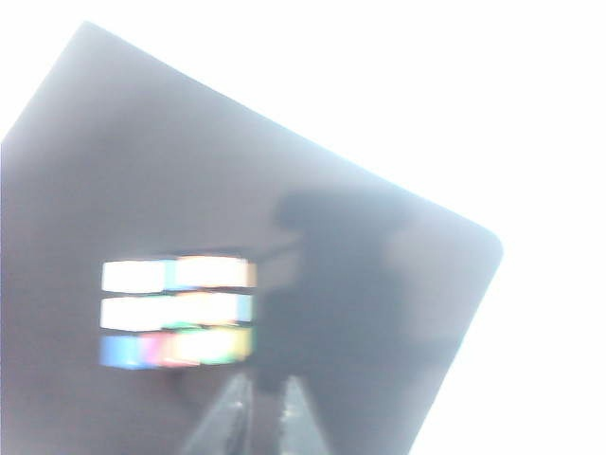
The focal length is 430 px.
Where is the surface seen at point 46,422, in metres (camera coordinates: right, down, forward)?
(-0.163, 0.122, 0.269)

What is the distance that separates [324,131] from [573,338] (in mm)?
214

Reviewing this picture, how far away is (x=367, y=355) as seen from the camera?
0.277m

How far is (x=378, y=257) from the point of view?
0.936 feet

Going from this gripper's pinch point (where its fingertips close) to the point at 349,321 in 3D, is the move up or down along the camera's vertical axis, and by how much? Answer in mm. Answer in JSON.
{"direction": "down", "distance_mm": 25}

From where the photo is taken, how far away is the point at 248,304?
0.919 feet

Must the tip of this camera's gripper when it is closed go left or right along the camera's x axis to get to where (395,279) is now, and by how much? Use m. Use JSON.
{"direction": "right", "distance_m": 0.066}

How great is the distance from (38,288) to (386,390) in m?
0.234

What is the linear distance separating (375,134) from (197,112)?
124 mm

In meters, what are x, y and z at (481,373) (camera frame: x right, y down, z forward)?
(0.112, 0.095, 0.280)

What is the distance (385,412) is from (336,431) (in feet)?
0.109

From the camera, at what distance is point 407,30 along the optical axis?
307 mm

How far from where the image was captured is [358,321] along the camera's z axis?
0.280 metres

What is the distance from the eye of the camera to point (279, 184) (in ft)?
0.956

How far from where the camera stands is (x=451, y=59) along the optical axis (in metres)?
0.305

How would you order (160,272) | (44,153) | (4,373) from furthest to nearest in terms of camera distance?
(44,153), (4,373), (160,272)

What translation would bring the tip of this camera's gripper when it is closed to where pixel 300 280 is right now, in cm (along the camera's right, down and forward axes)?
(0.4, -0.2, 18.7)

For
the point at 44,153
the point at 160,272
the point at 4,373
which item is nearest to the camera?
the point at 160,272

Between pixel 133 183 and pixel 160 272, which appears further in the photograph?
pixel 133 183

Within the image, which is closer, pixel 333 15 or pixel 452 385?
pixel 452 385

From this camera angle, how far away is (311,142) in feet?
0.972

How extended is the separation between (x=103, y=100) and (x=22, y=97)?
0.191ft

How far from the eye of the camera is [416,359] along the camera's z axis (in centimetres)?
27.7

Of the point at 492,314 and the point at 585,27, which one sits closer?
the point at 492,314

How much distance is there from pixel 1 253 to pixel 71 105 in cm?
10.9

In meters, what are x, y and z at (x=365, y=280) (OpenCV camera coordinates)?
(0.037, 0.035, 0.283)

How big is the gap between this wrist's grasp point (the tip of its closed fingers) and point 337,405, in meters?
0.194
